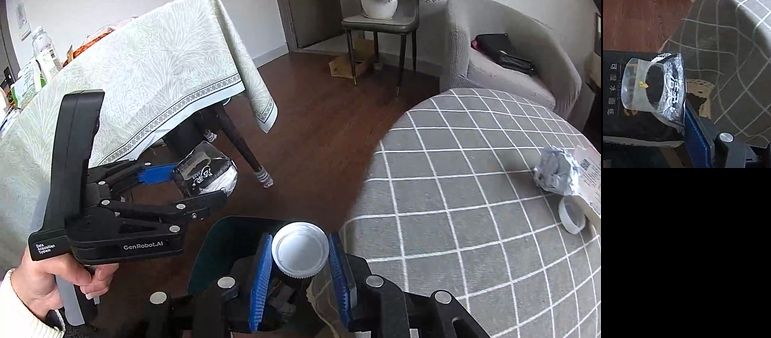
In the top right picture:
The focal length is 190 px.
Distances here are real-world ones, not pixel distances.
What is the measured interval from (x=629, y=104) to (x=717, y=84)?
0.188m

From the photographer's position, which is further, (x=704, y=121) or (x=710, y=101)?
(x=710, y=101)

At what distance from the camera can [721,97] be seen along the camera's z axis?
0.791 ft

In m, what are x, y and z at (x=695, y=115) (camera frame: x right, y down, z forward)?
(0.005, 0.017, 0.106)

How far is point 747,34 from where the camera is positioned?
20.6 cm

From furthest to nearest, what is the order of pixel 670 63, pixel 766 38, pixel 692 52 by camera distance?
1. pixel 692 52
2. pixel 766 38
3. pixel 670 63

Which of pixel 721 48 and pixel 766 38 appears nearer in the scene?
pixel 766 38

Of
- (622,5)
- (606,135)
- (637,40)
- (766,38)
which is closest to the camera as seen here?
(606,135)

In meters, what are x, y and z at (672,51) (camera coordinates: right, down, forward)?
(-0.025, -0.055, 0.319)

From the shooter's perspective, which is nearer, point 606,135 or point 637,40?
point 606,135

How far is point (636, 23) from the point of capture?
0.851 m

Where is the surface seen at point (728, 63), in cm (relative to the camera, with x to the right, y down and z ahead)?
(6.0, -2.7, 27.3)

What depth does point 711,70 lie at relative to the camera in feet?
0.996

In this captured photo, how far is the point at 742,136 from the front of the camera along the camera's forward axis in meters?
0.230

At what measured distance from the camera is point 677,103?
0.343 feet

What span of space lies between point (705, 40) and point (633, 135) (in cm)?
20.0

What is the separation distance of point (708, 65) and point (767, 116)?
13.0cm

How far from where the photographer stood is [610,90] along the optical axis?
0.096m

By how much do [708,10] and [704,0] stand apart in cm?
1.8

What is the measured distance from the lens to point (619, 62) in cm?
10.3

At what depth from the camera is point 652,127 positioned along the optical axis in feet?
0.321

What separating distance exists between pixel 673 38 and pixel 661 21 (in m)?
0.649
